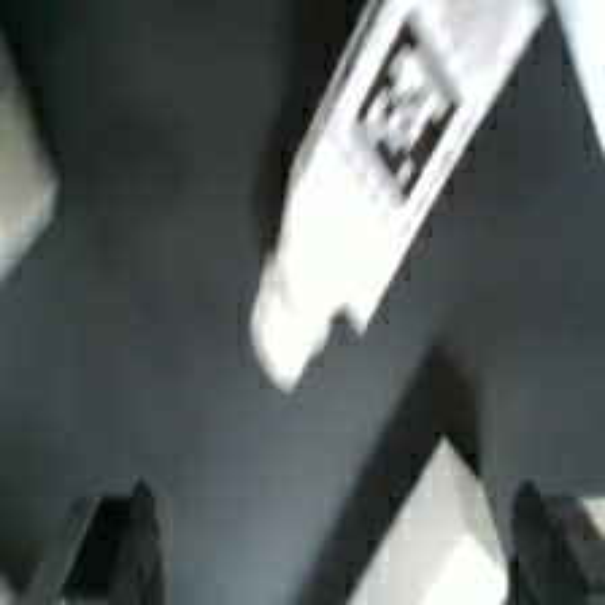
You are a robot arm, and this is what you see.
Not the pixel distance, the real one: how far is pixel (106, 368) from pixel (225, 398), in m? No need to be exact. 0.05
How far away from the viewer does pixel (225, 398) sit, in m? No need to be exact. 0.17
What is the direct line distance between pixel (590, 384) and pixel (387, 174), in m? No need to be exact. 0.10
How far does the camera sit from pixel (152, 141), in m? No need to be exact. 0.15
